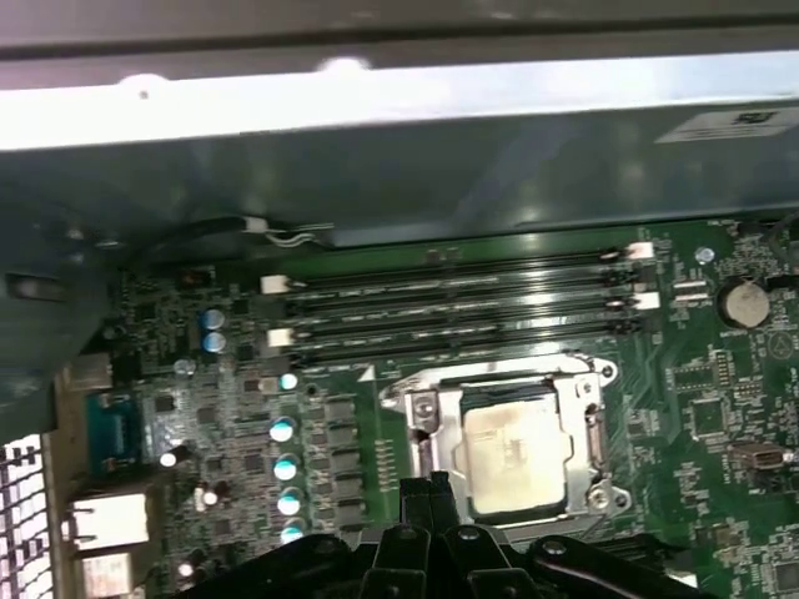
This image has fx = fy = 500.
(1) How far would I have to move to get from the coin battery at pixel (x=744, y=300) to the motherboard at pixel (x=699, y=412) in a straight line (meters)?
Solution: Around 0.053 meters.
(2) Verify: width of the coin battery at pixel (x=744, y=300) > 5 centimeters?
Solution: no
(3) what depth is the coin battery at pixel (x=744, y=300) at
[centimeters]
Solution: Roughly 21.5 centimeters.
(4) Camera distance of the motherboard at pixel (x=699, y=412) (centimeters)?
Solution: Looks like 21.8 centimeters.
